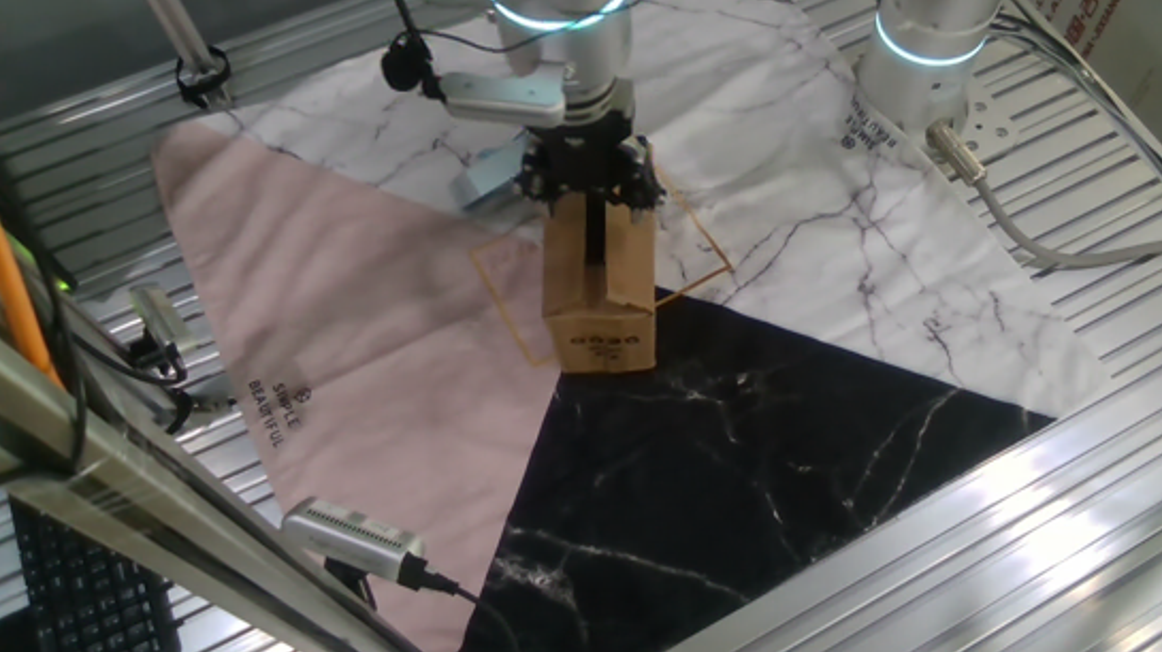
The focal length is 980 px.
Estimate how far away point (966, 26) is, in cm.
103.6
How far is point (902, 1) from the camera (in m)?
1.037
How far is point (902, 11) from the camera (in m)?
1.046
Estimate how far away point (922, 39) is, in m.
1.057
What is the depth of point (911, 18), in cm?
104.2
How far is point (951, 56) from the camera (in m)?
1.076
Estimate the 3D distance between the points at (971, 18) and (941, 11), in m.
0.035
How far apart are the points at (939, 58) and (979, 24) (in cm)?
5.5
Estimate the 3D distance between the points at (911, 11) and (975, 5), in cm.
6.5
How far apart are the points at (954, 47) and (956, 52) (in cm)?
0.9
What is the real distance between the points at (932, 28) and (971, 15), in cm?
4.0
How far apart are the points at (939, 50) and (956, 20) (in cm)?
4.6
